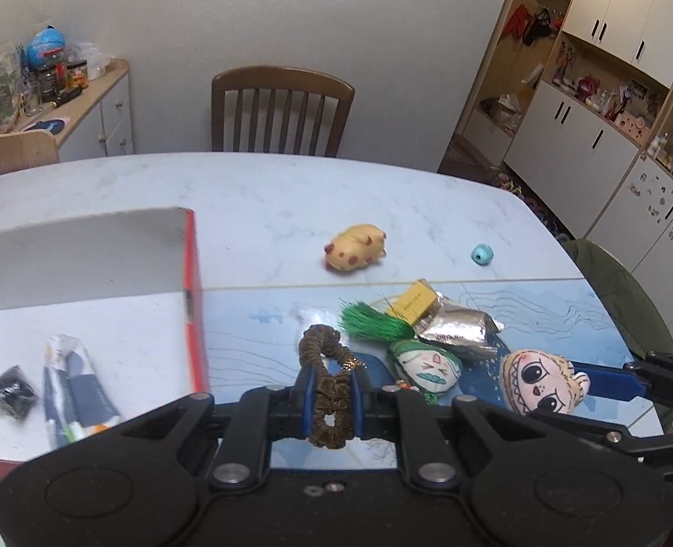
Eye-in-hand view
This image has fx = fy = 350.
Of the spot at (182,136) and the spot at (444,542), which is a longer way from the camera?
Options: the spot at (444,542) | the spot at (182,136)
Answer: the spot at (182,136)
Of the spot at (504,170) and the spot at (360,307), which is a longer way from the camera?
Options: the spot at (504,170) | the spot at (360,307)
Answer: the spot at (504,170)
Of the spot at (310,134) and the spot at (358,299), which is a longer way from the camera?
Options: the spot at (358,299) | the spot at (310,134)
Answer: the spot at (310,134)
distance from camera to the spot at (611,379)?
Options: 30.0 cm | 14.6 cm | 61.7 cm | 126.9 cm
Answer: 14.6 cm
Checking: how far is the spot at (444,542) from the spot at (358,299)?
Options: 70.0 cm | 17.8 cm | 35.3 cm
Answer: 35.3 cm
